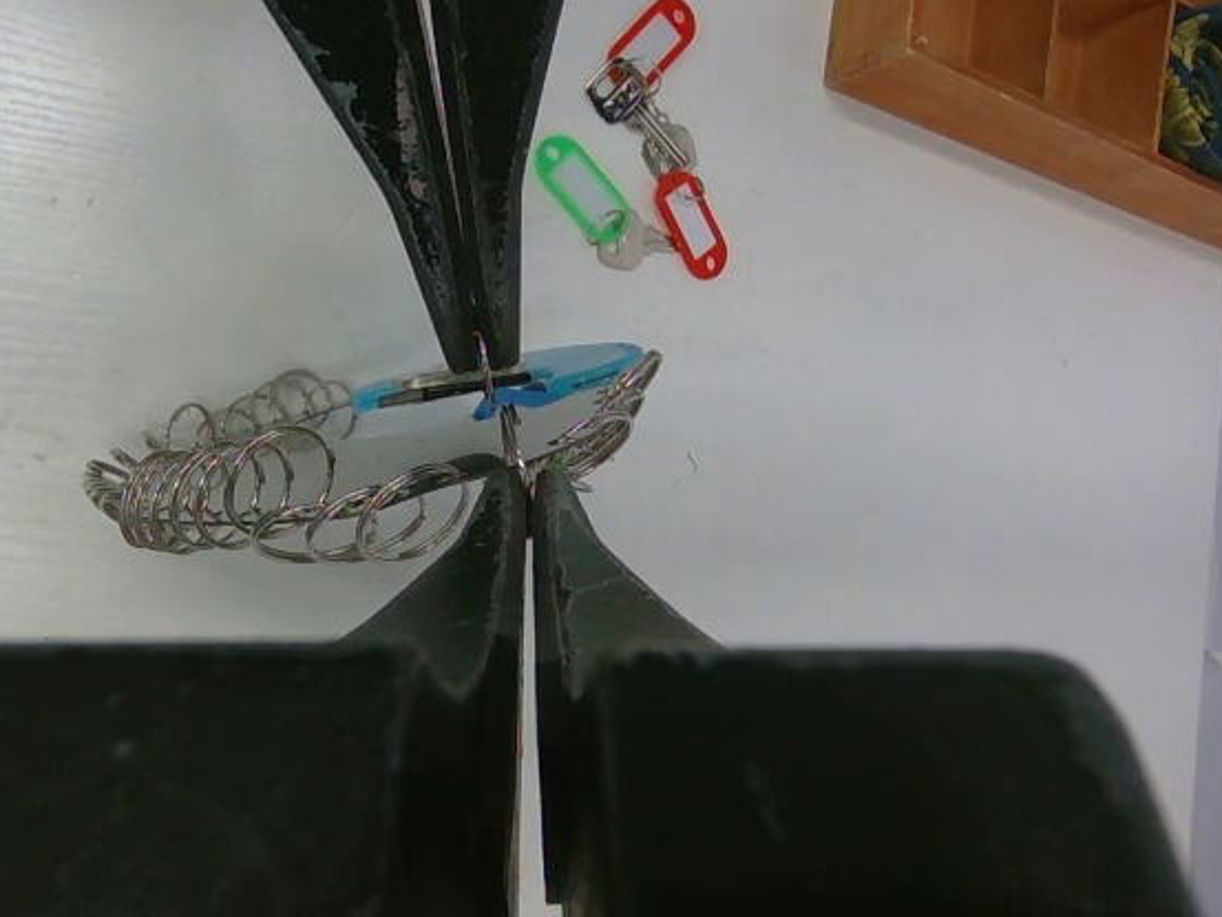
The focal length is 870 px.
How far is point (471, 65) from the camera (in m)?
0.103
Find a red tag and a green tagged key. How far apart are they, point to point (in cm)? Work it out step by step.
Red tag: pixel (683, 204), depth ~ 35.8 cm
Green tagged key: pixel (571, 175), depth ~ 33.9 cm
Offset across the image ~ 4.8 cm
Depth offset = 35.8 - 33.9 = 1.9 cm
Straight-line distance = sqrt(offset across the image**2 + depth offset**2) = sqrt(4.8**2 + 1.9**2) = 5.2 cm
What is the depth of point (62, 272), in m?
0.267
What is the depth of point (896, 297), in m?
0.412
